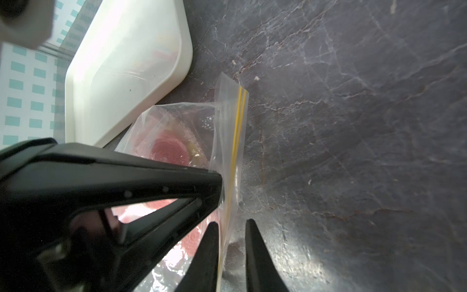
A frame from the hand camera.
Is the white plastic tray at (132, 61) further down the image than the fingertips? no
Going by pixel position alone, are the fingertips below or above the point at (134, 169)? below
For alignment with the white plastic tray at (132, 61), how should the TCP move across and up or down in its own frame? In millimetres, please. left by 158 mm; up by 77 mm
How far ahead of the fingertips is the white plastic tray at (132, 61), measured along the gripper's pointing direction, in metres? 0.224 m
